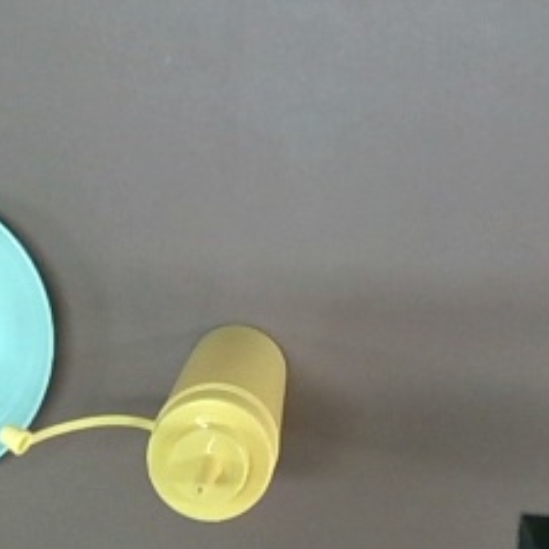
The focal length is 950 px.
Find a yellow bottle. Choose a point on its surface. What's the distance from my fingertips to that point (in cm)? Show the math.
Where the fingertips would meet: pixel (248, 538), depth ≈ 16.4 cm
Yellow bottle: pixel (220, 420), depth ≈ 45.2 cm
Forward = object depth - fingertip depth = 45.2 - 16.4 = 28.8 cm
Right of the fingertips ≈ -3.2 cm
Down from the fingertips ≈ 4.9 cm
Distance = √(forward² + right² + down²) = √(28.8² + (-3.2)² + 4.9²) = 29.4 cm
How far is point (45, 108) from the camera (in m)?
0.610
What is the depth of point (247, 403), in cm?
46.7
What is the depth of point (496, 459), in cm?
61.3
